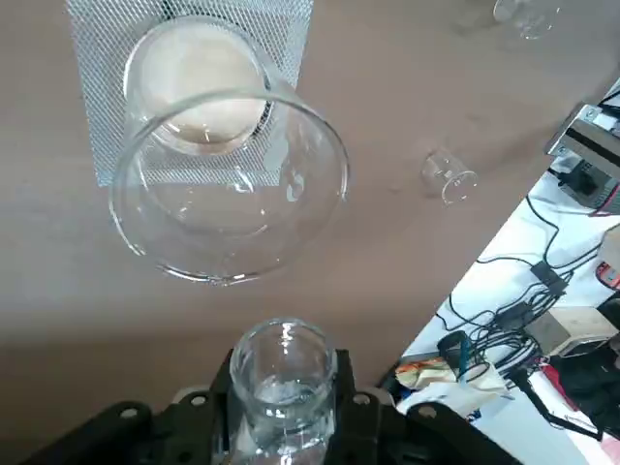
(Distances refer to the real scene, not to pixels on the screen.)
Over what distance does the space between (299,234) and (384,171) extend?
0.329 meters

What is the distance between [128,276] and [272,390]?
1.360 ft

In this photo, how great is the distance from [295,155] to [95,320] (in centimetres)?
43.0

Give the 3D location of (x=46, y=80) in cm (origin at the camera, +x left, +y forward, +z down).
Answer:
(22.1, 31.0, -12.8)

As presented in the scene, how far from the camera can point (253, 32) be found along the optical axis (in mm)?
214

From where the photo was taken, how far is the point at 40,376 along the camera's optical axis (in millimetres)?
553

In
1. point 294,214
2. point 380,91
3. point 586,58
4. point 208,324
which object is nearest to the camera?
point 294,214

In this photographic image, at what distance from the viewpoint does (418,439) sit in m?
0.096

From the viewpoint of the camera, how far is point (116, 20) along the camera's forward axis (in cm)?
19.0

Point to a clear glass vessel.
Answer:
[230, 270]

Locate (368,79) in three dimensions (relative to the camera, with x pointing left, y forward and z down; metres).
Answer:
(-0.061, 0.401, -0.165)

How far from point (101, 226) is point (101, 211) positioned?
0.81 inches

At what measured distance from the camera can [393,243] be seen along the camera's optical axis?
606 mm

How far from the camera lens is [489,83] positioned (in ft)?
1.486

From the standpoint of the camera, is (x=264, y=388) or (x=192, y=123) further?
(x=192, y=123)

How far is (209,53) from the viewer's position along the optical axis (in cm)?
21.1

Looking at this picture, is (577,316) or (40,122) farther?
(577,316)

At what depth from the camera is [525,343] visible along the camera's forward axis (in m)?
1.139
